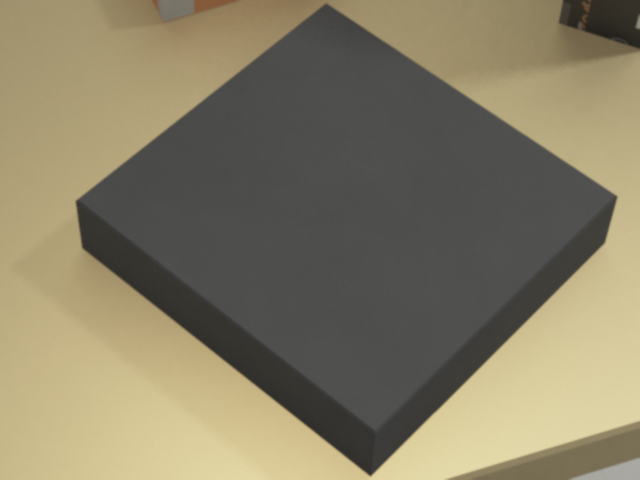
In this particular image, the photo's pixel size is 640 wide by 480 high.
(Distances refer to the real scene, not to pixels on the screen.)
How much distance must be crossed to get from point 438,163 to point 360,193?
0.035m

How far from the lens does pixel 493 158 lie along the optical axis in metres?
0.690

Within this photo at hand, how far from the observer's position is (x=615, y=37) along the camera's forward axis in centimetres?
77.3

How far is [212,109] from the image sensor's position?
0.702 meters

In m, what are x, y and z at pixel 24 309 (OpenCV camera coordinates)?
(-0.117, 0.027, 0.680)

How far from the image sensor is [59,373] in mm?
663

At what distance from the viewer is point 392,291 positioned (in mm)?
650

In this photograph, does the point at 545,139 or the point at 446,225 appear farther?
the point at 545,139

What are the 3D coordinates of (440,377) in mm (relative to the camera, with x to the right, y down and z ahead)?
(45, 51, 636)

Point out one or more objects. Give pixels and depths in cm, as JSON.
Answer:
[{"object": "box", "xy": [346, 232], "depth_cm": 66.6}]

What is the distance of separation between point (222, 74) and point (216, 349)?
0.147 meters

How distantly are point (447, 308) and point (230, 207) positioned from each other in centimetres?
9.5

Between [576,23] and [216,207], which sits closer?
[216,207]

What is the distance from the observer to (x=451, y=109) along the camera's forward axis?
2.314 feet

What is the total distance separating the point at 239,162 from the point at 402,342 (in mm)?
105

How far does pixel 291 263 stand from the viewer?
65.7 centimetres

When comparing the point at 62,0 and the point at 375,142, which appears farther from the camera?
the point at 62,0

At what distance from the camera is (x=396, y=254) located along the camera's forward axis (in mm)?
661
